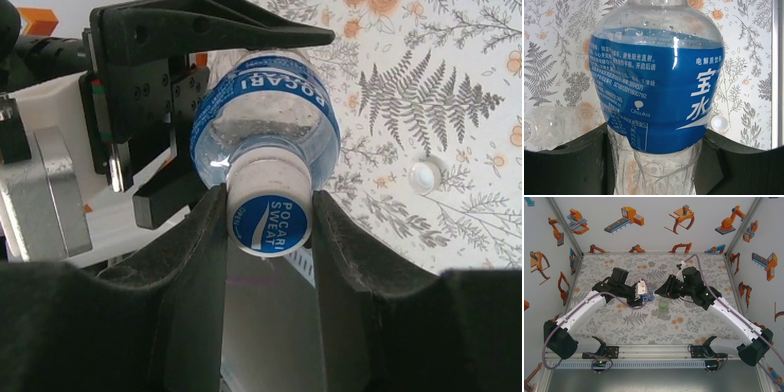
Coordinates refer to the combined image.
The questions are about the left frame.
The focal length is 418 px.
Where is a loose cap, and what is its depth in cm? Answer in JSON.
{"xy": [425, 176], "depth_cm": 40.6}
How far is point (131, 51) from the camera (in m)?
0.173
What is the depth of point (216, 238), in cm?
9.4
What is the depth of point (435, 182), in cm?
39.7
